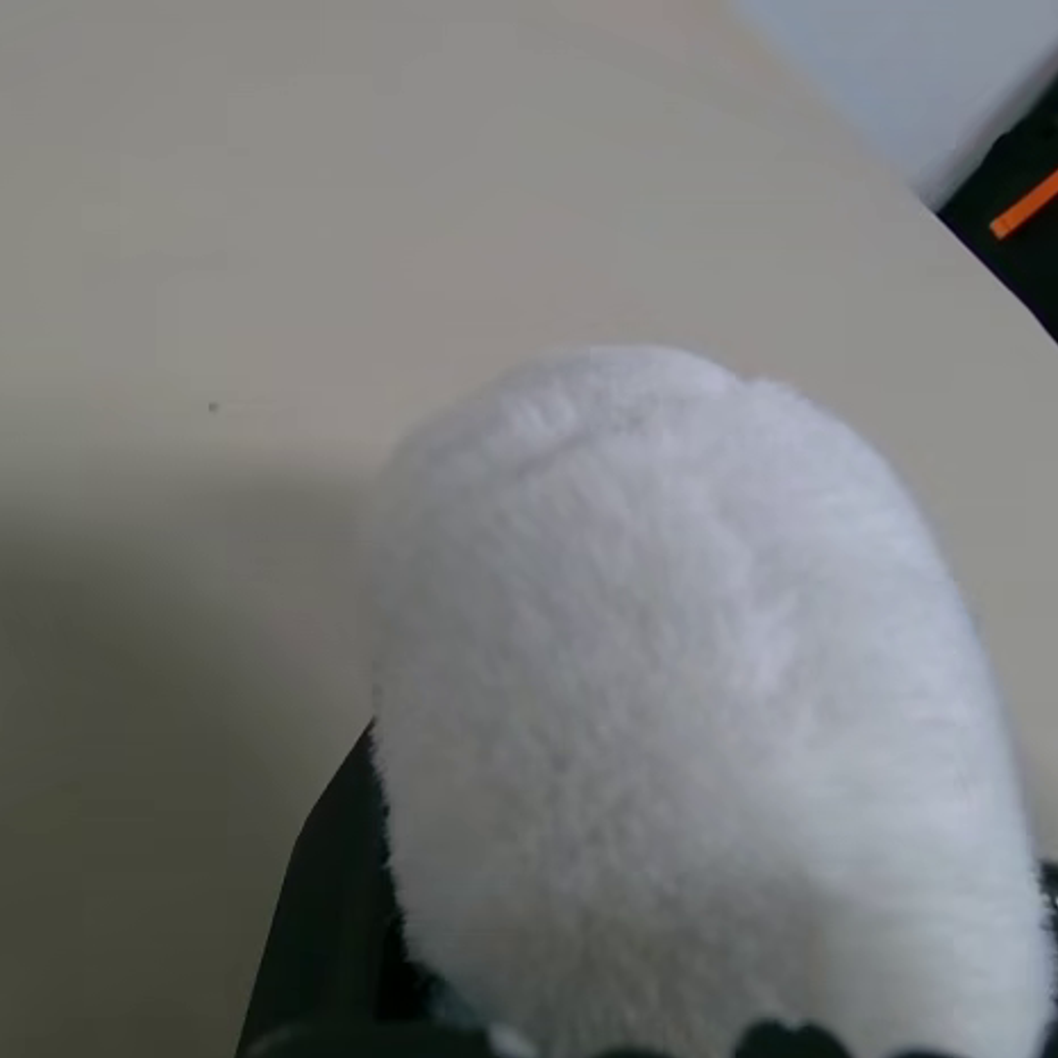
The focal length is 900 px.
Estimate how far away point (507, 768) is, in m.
0.068
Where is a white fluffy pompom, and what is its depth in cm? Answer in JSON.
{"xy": [700, 702], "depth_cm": 6.7}
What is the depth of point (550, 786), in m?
0.066
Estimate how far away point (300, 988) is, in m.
0.065
